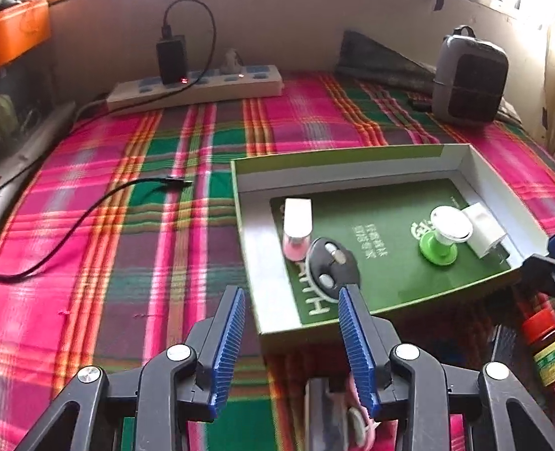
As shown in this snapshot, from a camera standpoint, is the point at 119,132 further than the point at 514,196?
Yes

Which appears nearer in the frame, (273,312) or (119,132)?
(273,312)

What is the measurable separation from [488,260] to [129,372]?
0.25 metres

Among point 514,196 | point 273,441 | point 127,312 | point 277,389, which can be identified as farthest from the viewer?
point 514,196

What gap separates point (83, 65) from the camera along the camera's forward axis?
0.41m

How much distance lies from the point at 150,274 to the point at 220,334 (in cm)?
13.6

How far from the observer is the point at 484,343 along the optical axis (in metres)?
0.16

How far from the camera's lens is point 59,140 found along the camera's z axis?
0.34 m

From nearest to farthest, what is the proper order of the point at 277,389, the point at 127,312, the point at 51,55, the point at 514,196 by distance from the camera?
the point at 277,389 < the point at 127,312 < the point at 514,196 < the point at 51,55

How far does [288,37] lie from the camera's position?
44.0 cm

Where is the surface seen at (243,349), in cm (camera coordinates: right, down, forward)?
(-2.0, 7.3, 16.9)

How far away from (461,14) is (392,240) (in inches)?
20.56

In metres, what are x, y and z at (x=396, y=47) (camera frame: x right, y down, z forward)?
(0.212, -0.319, 0.456)

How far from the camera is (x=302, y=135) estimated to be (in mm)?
325

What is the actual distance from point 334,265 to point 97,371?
0.478ft

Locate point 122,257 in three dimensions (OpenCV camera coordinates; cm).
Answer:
(-11.8, 2.5, 21.2)

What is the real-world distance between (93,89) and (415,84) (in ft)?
1.86

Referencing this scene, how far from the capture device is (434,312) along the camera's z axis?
0.559 ft

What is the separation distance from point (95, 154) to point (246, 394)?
1.002 feet

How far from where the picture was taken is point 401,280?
0.20m

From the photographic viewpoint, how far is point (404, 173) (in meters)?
0.28

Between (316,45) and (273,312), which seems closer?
(273,312)

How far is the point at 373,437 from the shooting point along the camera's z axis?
120 millimetres
